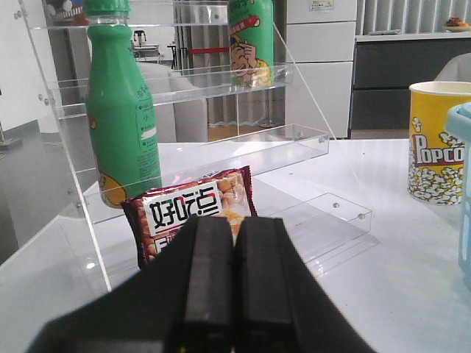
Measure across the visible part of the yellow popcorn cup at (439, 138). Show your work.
Real size: about 19.7 cm
Opposite edges: (438, 203), (440, 81)
Apparent size = sqrt((440 - 438)^2 + (203 - 81)^2) = 122 px
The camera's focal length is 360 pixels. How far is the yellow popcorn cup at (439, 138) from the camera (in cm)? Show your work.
Depth = focal length * real size / apparent size = 360 * 19.7 / 122 = 58.1 cm
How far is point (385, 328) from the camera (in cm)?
34.3
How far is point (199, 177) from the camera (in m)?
0.398
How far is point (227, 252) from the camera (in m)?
0.095
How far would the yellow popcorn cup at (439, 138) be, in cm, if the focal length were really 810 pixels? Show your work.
Depth = focal length * real size / apparent size = 810 * 19.7 / 122 = 130.8 cm
